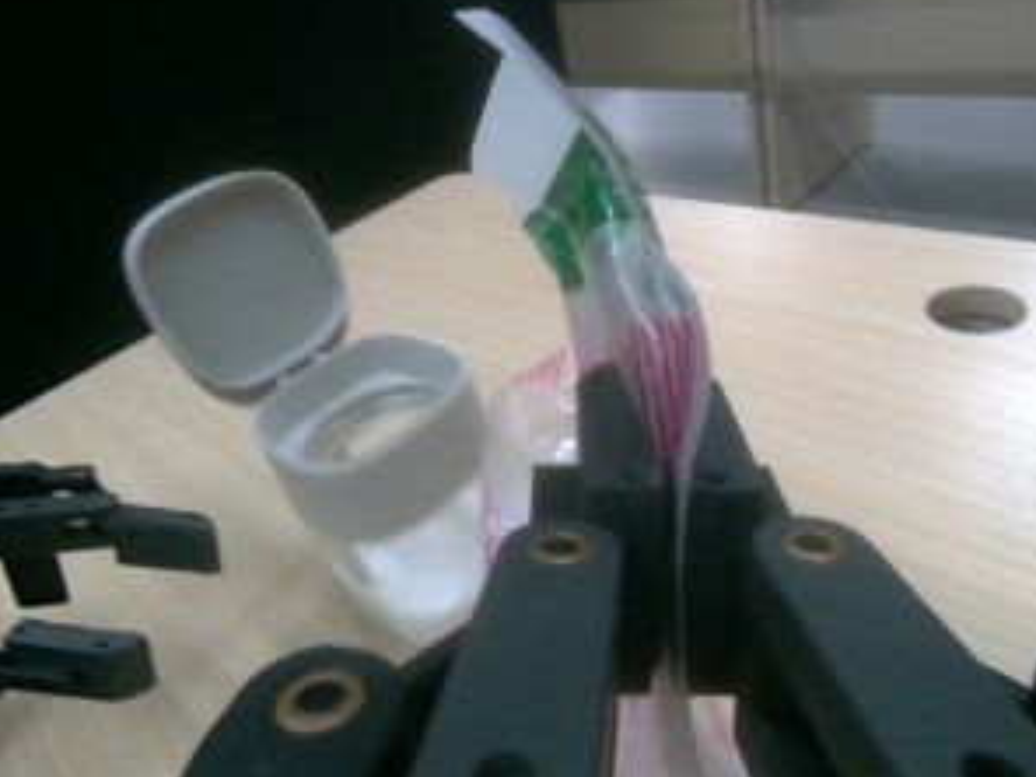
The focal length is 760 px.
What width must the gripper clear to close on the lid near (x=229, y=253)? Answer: 7.6 centimetres.
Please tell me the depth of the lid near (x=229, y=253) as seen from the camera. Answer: 28.4 centimetres.
